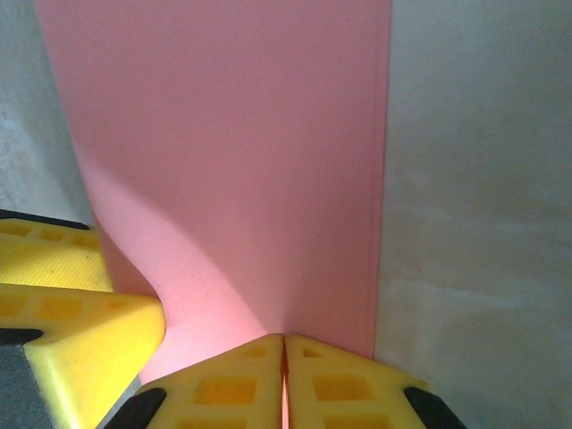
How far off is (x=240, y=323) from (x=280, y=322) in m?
0.016

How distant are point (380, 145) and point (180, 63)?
1.98 inches

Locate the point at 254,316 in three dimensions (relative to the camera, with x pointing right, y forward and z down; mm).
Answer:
(-9, 95, 27)

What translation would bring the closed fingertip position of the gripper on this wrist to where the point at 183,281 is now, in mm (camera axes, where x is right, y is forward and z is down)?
(-33, 17, -15)

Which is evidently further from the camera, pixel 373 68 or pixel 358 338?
pixel 358 338

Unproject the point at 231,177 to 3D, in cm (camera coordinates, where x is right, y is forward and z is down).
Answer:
(-1.3, 8.2, -1.0)

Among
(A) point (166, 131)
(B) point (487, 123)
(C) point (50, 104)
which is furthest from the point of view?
(C) point (50, 104)

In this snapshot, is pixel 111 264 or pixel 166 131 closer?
pixel 166 131

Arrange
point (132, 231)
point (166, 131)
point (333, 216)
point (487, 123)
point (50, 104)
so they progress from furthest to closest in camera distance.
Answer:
point (50, 104), point (132, 231), point (166, 131), point (333, 216), point (487, 123)

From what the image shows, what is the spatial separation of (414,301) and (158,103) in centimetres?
7.6

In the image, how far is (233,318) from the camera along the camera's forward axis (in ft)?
0.332

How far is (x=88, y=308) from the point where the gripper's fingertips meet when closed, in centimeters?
5.6

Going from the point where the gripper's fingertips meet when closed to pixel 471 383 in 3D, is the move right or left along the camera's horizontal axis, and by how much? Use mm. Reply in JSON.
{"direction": "right", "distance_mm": 33}

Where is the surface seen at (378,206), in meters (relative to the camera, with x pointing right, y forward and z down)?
(0.016, 0.063, -0.002)

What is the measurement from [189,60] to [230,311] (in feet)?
0.218

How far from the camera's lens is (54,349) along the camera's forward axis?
7.9 cm

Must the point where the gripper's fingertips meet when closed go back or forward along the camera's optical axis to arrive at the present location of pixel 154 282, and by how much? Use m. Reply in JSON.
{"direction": "forward", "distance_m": 0.025}

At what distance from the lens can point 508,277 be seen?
5.3 centimetres

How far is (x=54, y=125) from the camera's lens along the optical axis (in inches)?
5.96

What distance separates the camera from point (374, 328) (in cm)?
7.2

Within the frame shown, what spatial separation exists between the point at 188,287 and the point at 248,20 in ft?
0.253

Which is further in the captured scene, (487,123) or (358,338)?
(358,338)

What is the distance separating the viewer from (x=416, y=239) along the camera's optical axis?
60 millimetres

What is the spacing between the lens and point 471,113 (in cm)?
4.9

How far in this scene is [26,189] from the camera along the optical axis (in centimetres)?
21.4

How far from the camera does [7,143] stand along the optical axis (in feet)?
0.689

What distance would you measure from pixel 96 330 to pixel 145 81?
0.065m
